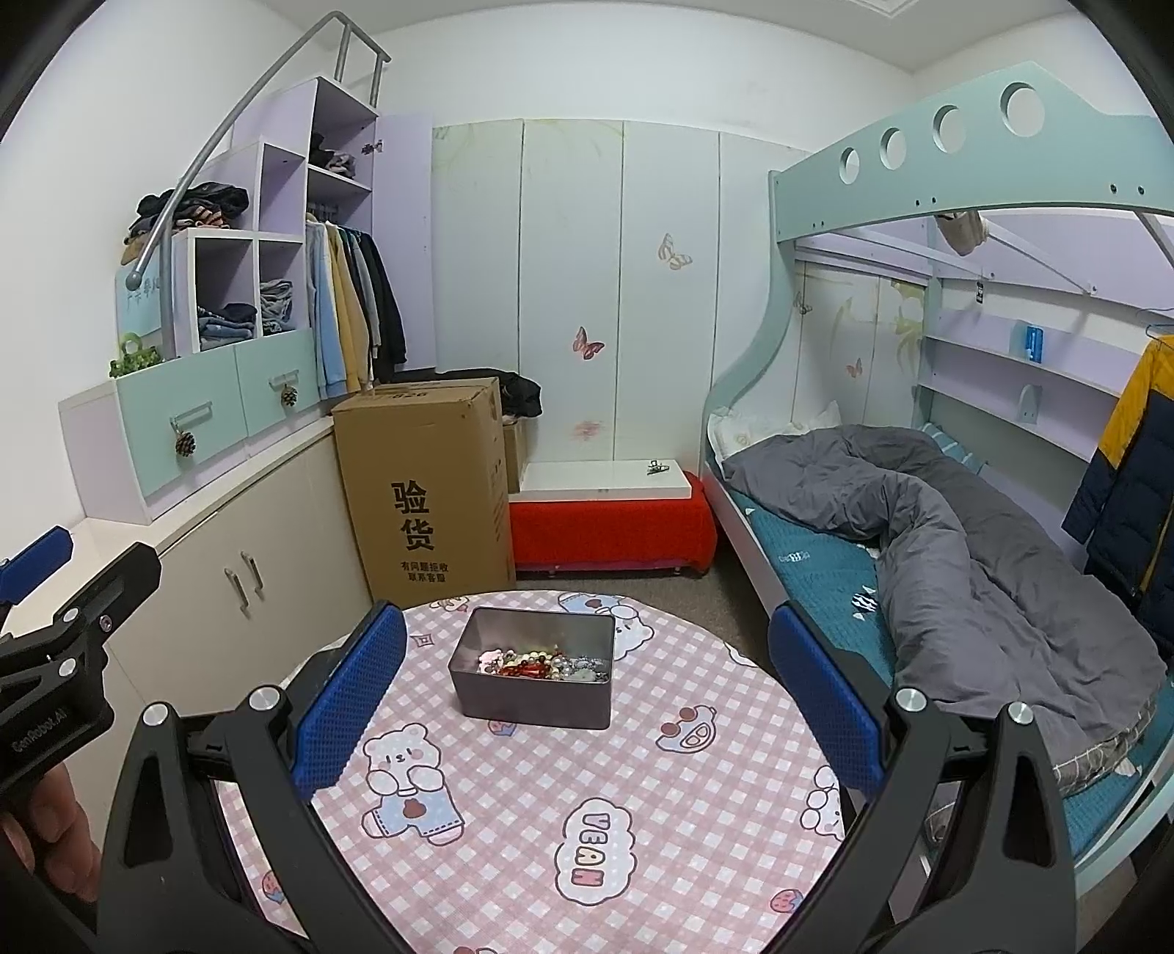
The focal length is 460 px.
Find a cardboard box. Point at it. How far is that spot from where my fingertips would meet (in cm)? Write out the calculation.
Where the fingertips would meet: pixel (590, 603), depth: about 12.9 cm
Cardboard box: pixel (515, 425), depth: about 157.9 cm
Forward = object depth - fingertip depth = 157.9 - 12.9 = 145.0 cm
Right of the fingertips: about -25.2 cm
Down from the fingertips: about -22.2 cm
Distance = sqrt(forward^2 + right^2 + down^2) = sqrt(145.0^2 + (-25.2)^2 + (-22.2)^2) = 148.8 cm
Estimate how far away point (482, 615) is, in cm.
43.7
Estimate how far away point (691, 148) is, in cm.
142.1
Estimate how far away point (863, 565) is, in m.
1.054
